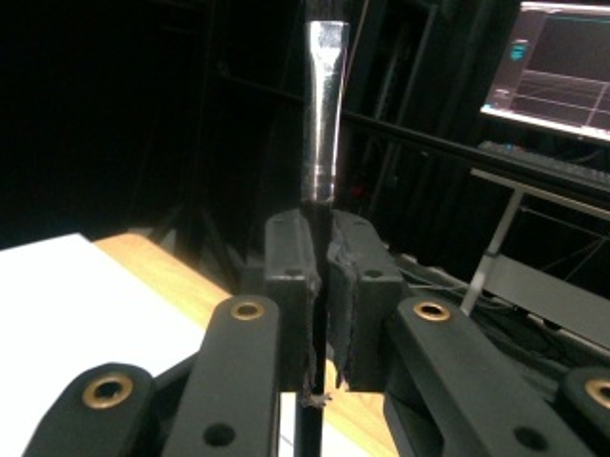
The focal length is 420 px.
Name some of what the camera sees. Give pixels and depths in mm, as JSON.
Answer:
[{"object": "monitor", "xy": [595, 73], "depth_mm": 1363}]

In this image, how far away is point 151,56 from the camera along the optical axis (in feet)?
4.147

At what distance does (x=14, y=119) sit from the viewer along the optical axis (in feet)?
3.282

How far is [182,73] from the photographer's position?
138.9cm

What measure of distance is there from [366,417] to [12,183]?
3.647 ft

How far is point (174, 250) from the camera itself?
5.356 ft

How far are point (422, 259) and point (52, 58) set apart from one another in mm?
1917

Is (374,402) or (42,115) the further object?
(42,115)

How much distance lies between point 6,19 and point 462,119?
1.842 meters

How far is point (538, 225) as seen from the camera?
5.815ft

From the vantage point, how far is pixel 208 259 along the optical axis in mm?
1682

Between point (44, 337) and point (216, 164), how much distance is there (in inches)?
49.29

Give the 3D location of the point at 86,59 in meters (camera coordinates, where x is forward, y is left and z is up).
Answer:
(1.099, 0.605, 0.468)

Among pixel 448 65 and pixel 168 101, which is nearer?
pixel 168 101

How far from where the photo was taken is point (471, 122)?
79.67 inches

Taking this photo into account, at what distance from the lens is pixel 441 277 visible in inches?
88.78

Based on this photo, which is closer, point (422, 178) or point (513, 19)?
point (513, 19)

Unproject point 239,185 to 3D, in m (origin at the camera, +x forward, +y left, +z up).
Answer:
(1.610, 0.259, 0.168)
